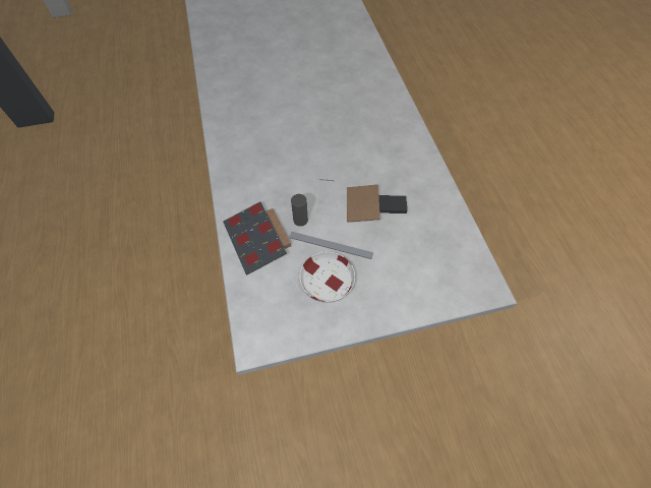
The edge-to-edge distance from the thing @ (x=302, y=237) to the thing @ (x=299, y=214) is 2.1 cm.
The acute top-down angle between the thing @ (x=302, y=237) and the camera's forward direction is 73 degrees.
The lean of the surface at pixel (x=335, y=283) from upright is 90 degrees.
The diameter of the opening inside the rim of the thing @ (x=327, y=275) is 12.2 cm.
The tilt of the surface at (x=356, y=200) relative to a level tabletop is 10 degrees.
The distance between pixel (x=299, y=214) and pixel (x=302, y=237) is 6.1 cm.
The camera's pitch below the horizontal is 60 degrees.
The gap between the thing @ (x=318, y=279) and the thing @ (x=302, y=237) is 2.2 cm.
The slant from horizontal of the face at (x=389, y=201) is 0 degrees.
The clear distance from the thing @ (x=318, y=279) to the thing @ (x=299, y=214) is 9.6 cm.
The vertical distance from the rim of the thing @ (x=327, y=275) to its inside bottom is 1.7 cm.
